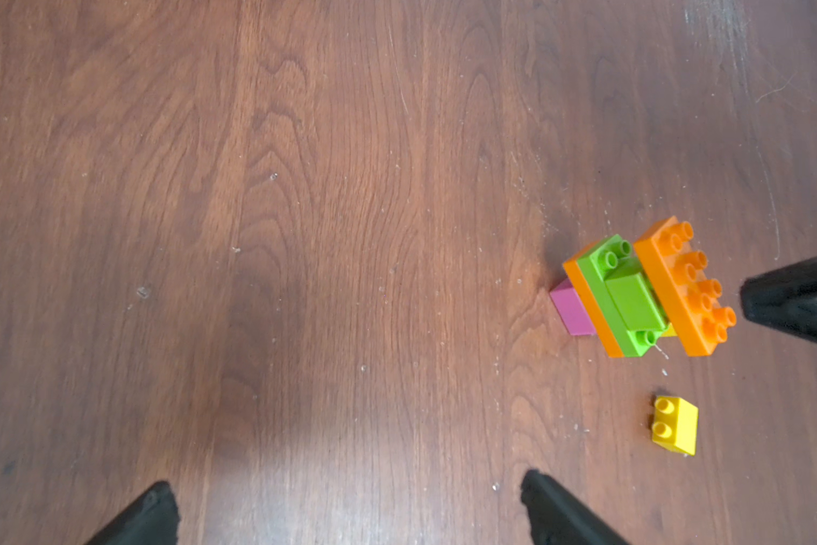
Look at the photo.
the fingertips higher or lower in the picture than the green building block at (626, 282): lower
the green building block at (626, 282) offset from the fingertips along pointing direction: 4.8 inches
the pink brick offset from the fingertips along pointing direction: 5.9 inches
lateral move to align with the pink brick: 5.5 inches right
